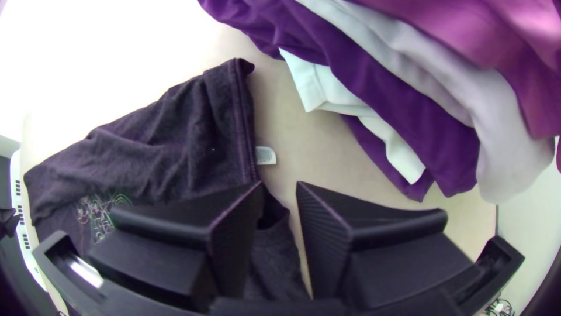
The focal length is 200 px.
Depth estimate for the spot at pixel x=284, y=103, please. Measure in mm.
193
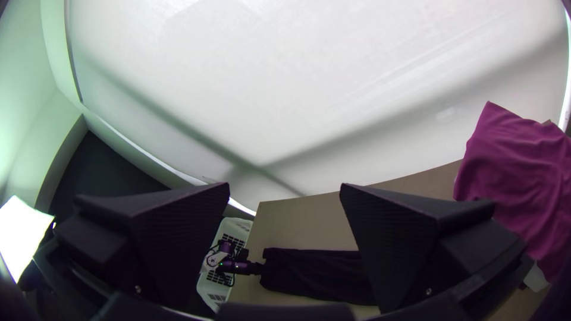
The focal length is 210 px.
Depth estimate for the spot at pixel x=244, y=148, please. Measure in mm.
746
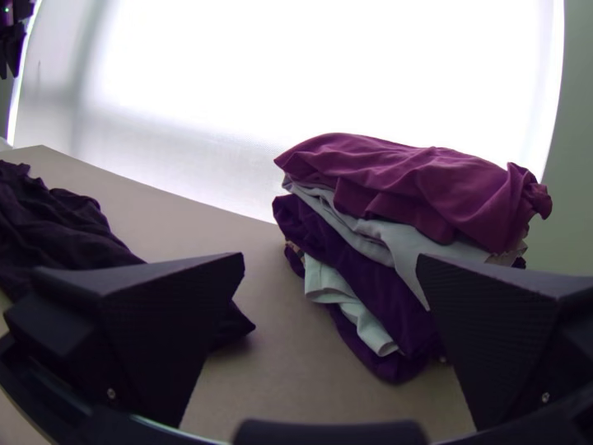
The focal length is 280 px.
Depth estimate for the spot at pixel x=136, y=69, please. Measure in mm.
604
